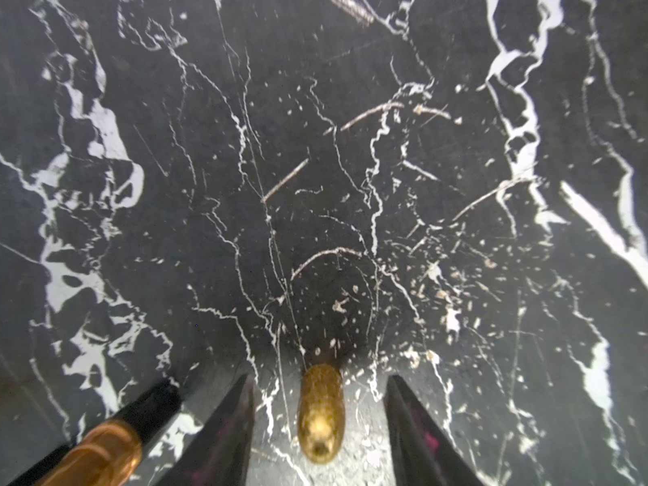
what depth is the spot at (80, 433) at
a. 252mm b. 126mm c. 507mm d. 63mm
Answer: b
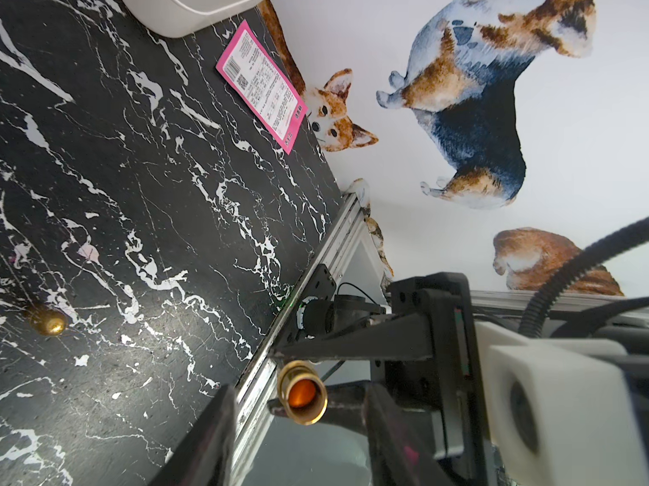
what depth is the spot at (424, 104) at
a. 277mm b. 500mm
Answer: b
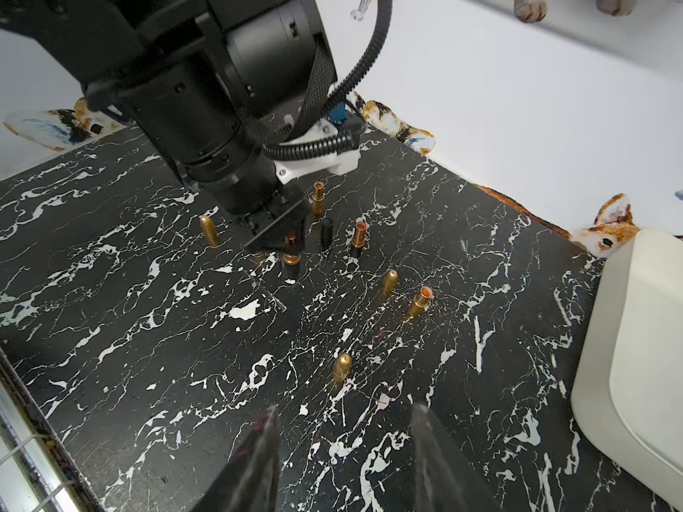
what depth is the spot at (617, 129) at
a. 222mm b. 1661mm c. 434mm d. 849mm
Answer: c
